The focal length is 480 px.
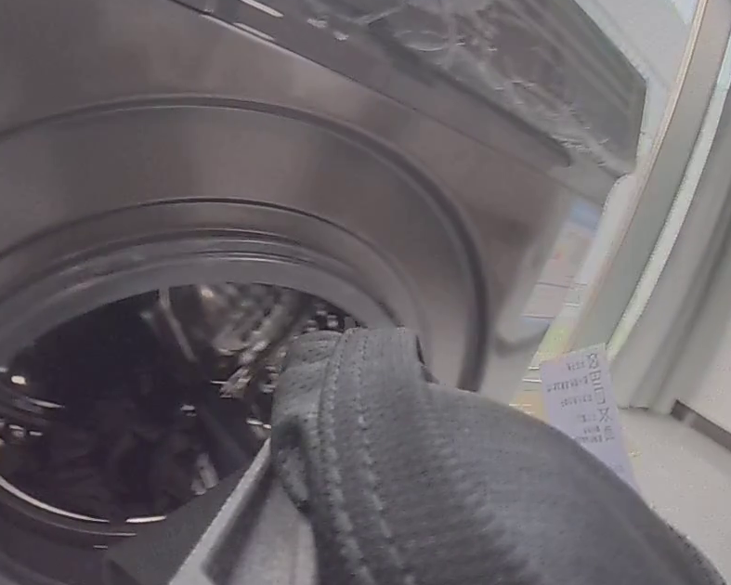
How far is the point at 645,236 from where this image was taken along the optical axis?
187.2 cm

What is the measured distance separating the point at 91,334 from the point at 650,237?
2031mm

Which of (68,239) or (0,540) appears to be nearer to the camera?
(68,239)

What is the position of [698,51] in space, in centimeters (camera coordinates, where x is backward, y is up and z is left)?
(-165.3, 92.7, -145.8)

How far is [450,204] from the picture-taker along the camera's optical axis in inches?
11.31

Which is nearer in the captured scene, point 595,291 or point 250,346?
point 250,346

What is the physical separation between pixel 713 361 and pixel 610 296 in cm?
66.9

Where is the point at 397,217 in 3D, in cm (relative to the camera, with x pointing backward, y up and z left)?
(-28.0, 4.3, -1.8)

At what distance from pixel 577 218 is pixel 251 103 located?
0.965 feet

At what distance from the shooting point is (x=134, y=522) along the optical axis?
391 mm

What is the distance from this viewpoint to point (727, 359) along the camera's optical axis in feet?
6.494

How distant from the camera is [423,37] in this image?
0.688ft

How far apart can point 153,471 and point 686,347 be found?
94.10 inches

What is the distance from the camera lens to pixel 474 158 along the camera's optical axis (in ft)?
0.907

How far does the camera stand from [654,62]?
5.117ft

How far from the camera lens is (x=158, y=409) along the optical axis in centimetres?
48.9

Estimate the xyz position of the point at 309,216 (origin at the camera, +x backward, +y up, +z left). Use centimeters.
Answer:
(-24.9, 3.9, 2.9)

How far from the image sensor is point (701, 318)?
6.743ft

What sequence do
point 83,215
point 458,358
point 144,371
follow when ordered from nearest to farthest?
point 83,215, point 458,358, point 144,371

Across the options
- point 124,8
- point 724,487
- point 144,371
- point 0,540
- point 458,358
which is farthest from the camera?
point 724,487

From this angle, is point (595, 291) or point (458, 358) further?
point (595, 291)

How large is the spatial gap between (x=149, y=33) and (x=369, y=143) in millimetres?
120

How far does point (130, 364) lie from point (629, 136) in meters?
0.586
